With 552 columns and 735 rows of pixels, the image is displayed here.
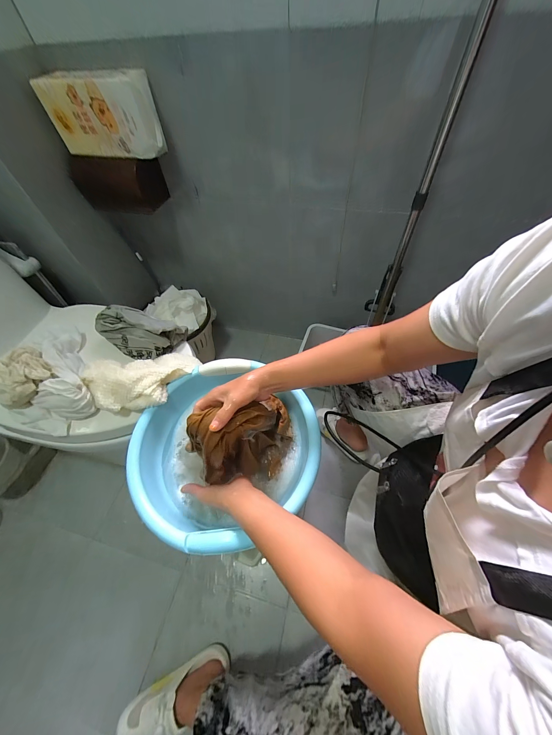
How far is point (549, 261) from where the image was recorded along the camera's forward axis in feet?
0.61

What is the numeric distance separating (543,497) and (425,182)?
58.3cm

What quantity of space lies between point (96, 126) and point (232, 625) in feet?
4.14

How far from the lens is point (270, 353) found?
117.2 centimetres

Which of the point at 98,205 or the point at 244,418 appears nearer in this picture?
the point at 244,418

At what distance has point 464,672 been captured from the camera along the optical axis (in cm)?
15.5

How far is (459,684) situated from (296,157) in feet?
3.86

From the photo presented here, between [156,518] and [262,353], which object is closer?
[156,518]

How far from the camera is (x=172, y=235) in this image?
0.91 metres

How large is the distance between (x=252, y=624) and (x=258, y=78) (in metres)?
1.35

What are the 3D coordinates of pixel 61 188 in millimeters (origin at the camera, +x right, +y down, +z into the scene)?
(-559, -467, 673)

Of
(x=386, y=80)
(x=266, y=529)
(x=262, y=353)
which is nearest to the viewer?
(x=266, y=529)

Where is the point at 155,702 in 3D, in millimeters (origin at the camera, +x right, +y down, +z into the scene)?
(-256, 715, 551)

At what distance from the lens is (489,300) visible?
0.23m

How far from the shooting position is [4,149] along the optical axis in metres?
0.55

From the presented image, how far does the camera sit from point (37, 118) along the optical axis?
0.59m

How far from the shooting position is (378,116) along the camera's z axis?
63.1 cm

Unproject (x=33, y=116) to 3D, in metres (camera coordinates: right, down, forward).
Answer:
(-0.546, -0.566, 0.582)

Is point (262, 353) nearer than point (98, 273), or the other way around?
point (98, 273)

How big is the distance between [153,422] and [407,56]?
900 millimetres

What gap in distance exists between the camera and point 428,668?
16.6 centimetres

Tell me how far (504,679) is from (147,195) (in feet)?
3.42

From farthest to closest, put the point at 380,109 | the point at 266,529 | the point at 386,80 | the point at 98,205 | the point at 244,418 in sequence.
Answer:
1. the point at 98,205
2. the point at 380,109
3. the point at 386,80
4. the point at 244,418
5. the point at 266,529
